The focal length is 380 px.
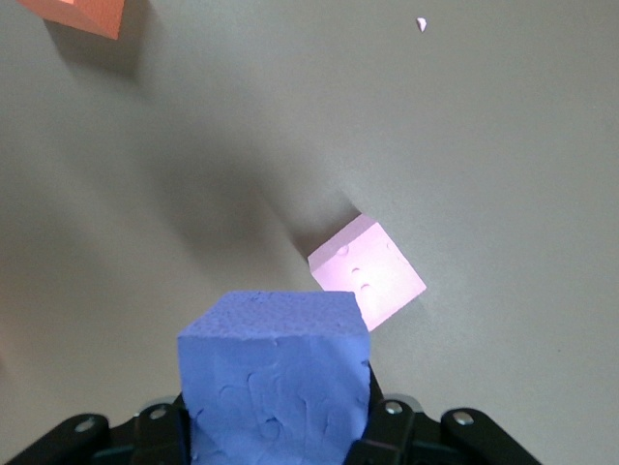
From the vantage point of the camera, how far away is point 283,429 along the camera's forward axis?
0.401 ft

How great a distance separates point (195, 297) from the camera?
32.3cm

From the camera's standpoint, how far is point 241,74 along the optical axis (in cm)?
30.3

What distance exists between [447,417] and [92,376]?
0.331 meters

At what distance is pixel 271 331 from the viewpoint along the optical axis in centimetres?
12.1

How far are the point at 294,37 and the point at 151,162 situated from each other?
155 millimetres

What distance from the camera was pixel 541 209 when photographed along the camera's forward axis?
31.8 centimetres

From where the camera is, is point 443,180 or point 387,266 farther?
point 443,180

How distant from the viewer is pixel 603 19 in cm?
30.1

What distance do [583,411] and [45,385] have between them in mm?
486

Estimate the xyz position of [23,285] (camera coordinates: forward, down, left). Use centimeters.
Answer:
(32.0, 4.4, 24.9)

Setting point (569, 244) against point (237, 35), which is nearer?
point (237, 35)

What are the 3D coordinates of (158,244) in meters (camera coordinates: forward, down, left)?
(0.318, 0.009, 0.131)

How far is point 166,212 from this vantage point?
315 millimetres

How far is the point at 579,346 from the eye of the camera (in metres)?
0.332

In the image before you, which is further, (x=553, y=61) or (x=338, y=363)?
(x=553, y=61)

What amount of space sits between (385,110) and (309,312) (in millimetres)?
220
